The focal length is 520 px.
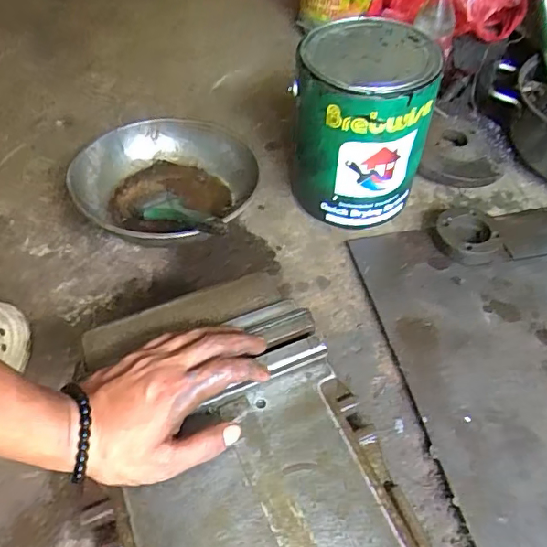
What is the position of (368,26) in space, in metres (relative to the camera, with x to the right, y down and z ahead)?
(0.111, -0.289, 0.606)

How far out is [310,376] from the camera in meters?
0.410

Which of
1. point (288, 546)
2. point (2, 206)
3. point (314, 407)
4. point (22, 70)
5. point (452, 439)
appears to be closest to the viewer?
point (288, 546)

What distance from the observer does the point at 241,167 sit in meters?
0.754

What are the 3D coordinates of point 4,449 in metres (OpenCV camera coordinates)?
(-0.161, 0.105, 0.310)

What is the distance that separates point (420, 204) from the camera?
72.5 cm

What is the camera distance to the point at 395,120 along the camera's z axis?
21.49 inches

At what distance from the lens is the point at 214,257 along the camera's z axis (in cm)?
67.0

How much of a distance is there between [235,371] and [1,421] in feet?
0.482

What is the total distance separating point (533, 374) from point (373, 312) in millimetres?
179

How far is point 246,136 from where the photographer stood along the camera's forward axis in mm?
805

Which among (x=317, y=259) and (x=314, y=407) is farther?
(x=317, y=259)

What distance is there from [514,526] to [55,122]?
87.7cm

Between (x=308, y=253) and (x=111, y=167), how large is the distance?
1.066 feet

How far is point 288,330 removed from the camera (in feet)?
1.419

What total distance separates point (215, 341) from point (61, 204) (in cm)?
47.0

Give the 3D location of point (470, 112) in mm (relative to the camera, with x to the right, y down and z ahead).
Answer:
(300, -246, 789)

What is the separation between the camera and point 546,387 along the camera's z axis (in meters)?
0.539

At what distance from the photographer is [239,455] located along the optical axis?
0.372 meters

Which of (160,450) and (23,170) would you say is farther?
(23,170)

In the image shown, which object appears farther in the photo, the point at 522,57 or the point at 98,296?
the point at 522,57

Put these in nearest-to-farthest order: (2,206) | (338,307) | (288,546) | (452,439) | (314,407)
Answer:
1. (288,546)
2. (314,407)
3. (452,439)
4. (338,307)
5. (2,206)
